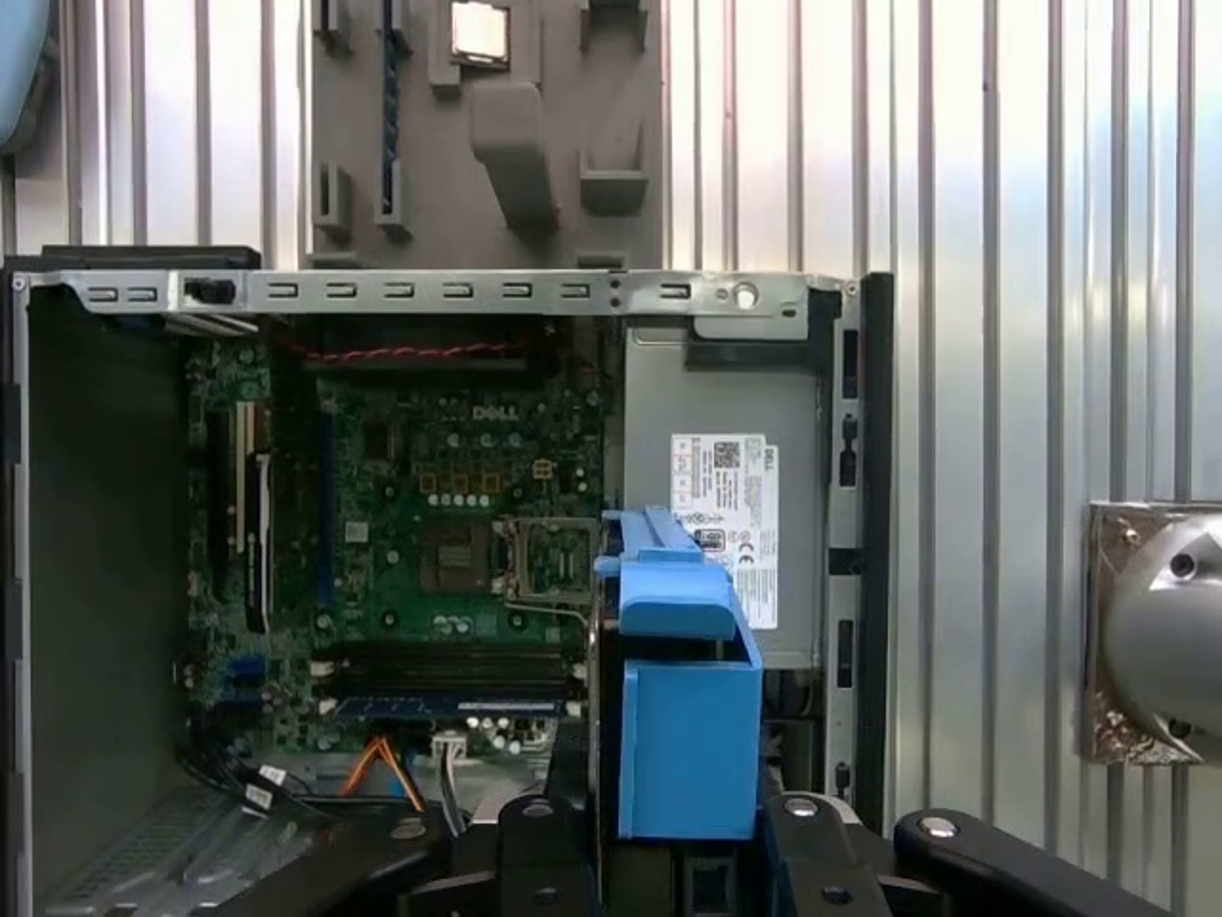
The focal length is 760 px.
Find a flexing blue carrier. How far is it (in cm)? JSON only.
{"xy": [690, 744], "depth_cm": 11.3}
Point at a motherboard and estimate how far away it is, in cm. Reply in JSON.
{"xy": [396, 524], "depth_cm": 44.2}
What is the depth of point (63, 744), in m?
0.321
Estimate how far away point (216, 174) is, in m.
0.457
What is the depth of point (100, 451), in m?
0.351
